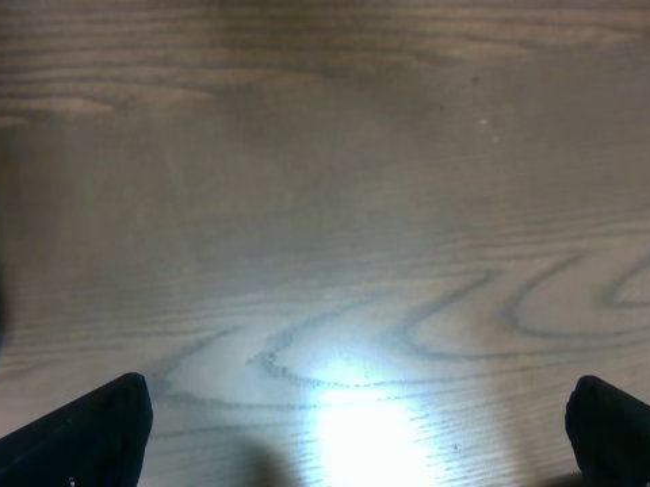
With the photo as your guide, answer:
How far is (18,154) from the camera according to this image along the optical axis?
34.2 centimetres

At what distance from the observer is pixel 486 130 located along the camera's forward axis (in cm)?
36.2

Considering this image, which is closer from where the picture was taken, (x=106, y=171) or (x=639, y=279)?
(x=106, y=171)

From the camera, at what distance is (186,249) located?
1.151 ft

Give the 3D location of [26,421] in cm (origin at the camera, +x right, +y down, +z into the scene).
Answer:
(-22.7, 13.6, 34.8)

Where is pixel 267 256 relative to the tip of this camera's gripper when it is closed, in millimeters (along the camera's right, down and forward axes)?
(-51, -24, 260)

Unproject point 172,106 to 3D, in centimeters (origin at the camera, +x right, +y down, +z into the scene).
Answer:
(-11.6, -10.6, 34.7)

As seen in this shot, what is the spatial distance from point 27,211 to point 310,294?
0.22m

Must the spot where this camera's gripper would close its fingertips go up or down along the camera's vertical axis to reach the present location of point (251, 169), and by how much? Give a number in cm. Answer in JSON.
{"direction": "up", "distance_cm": 9.2}

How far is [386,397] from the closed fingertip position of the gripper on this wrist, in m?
0.29

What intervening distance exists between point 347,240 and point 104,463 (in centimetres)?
28.3

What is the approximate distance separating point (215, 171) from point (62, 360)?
186 mm

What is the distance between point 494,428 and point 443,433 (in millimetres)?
46

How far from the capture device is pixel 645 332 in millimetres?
376

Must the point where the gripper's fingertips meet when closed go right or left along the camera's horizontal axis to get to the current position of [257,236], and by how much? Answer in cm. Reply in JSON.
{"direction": "left", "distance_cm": 5.8}

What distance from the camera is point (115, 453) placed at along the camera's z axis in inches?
3.42

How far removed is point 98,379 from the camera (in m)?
0.35

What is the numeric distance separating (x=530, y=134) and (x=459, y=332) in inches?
7.06

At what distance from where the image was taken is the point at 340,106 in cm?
35.4

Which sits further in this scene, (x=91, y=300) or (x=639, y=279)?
(x=639, y=279)

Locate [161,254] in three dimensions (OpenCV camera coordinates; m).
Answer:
(-0.126, 0.009, 0.350)

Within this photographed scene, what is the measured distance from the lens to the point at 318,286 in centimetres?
35.8

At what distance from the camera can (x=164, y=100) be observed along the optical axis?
34.6 cm

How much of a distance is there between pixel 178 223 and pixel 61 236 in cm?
8.6

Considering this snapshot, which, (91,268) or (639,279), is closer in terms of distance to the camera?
(91,268)
